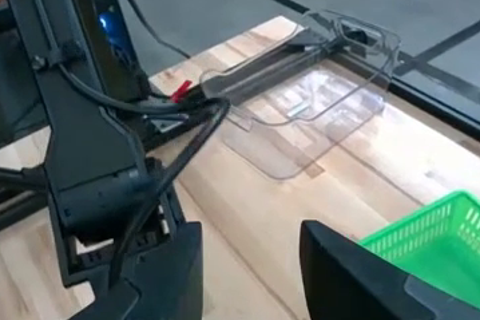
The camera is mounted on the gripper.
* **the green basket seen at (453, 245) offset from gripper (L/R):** Right: 245 mm
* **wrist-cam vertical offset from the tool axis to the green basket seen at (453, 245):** Down: 187 mm
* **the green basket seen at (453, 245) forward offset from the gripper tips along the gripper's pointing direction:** 319 mm
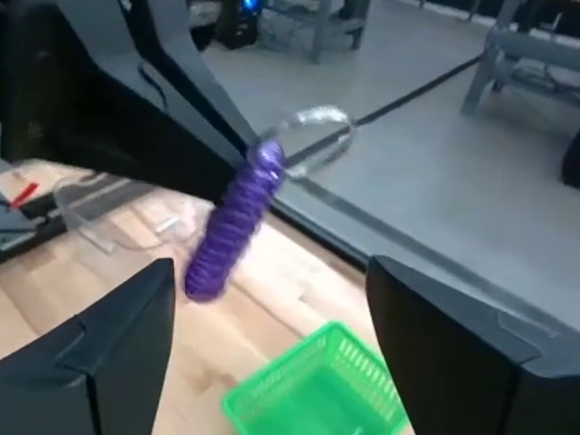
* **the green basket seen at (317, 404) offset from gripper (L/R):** Right: 67 mm
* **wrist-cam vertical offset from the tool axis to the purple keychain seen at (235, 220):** Up: 9 mm
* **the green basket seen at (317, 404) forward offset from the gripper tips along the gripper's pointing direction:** 249 mm
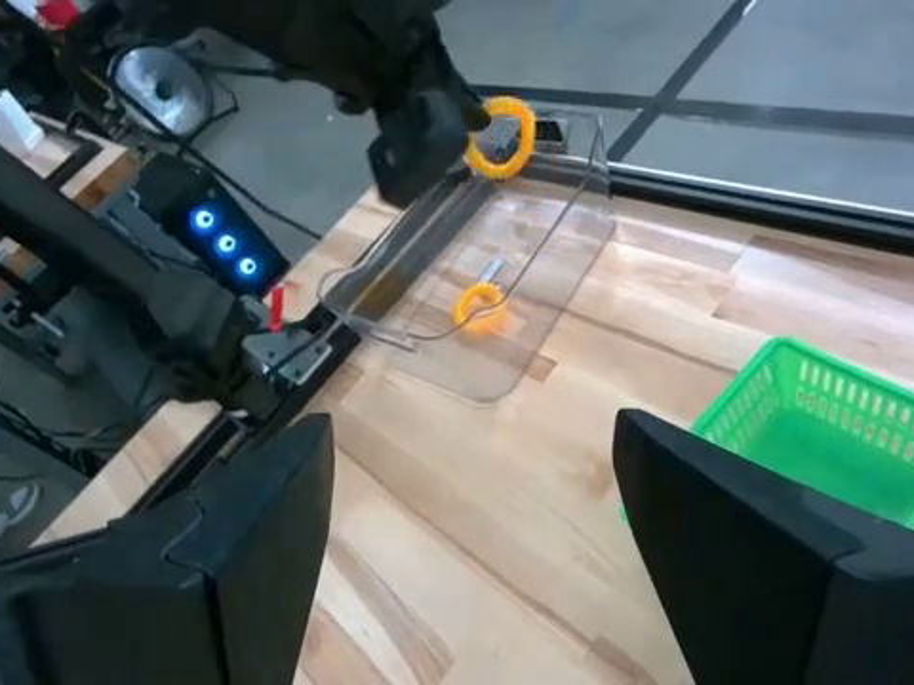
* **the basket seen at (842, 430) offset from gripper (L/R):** Right: 245 mm
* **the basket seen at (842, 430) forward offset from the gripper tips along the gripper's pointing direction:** 241 mm
